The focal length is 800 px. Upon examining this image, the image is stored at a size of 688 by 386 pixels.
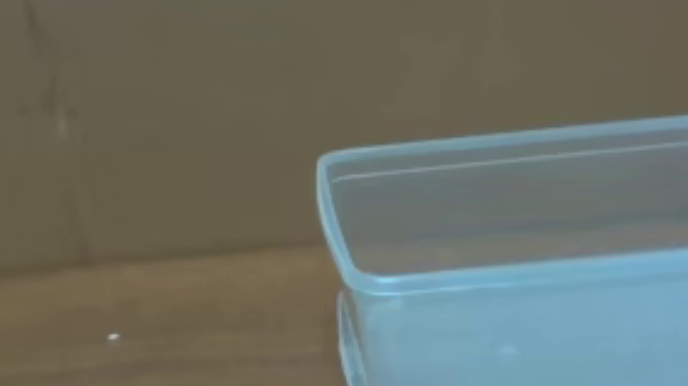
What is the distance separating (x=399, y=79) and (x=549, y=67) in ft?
0.358

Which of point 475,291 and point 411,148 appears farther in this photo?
point 411,148

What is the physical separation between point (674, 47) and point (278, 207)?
0.312 m

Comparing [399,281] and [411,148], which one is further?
[411,148]

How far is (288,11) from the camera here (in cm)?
57.7

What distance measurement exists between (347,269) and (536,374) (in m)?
0.104

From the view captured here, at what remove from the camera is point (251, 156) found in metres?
0.613

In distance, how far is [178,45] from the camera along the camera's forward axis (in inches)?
22.77

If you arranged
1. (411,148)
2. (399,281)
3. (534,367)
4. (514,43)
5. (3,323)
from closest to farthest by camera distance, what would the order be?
(399,281), (534,367), (411,148), (3,323), (514,43)

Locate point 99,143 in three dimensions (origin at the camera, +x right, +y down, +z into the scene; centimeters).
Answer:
(-18.6, -3.7, 59.9)

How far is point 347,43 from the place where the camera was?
0.590 meters

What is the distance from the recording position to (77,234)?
62.3cm

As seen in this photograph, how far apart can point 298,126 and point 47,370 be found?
0.833ft

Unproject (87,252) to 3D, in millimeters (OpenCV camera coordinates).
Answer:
(-208, 47, 629)

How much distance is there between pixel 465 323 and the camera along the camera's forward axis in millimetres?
348

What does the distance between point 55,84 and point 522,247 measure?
0.350 metres

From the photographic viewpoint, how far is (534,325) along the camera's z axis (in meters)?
0.353

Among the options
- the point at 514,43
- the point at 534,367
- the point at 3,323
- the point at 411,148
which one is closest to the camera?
the point at 534,367

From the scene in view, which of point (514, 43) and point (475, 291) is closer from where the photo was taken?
point (475, 291)

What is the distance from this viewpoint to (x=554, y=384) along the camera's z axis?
0.374 meters

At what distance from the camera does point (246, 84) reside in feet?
1.946

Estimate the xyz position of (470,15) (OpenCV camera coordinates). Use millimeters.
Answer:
(88, -124, 590)

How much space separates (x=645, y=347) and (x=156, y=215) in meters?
0.385
